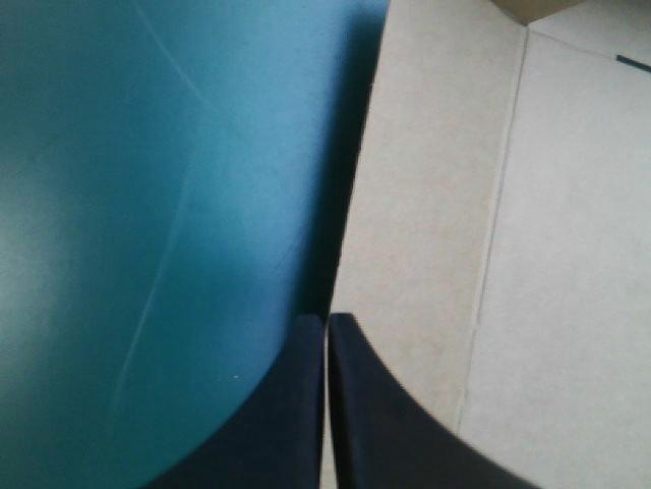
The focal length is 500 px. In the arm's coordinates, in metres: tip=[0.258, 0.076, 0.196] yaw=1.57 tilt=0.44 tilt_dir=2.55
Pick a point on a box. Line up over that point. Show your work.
Box: at (509, 225)
Spot straight below the gripper: (260, 286)
Offset right in the picture ≈ 0.135 m
Offset up in the picture ≈ 0.024 m
Picture right, in the arm's axes = (cos(yaw), sin(yaw)) = (cos(1.57), sin(1.57)) = (0.001, 1.000)
Picture up, in the arm's axes = (-sin(yaw), cos(yaw)) = (-1.000, 0.001)
Move = offset right · picture right + offset up · picture up = 0.135 · (0.001, 1.000) + 0.024 · (-1.000, 0.001) = (-0.024, 0.135) m
New position = tip + move = (0.258, 0.076) + (-0.024, 0.135) = (0.234, 0.211) m
Length of the move = √((-0.024)² + 0.135²) = 0.137 m
Lined up already (within 0.02 m)? 0.137 ≥ 0.02, so no
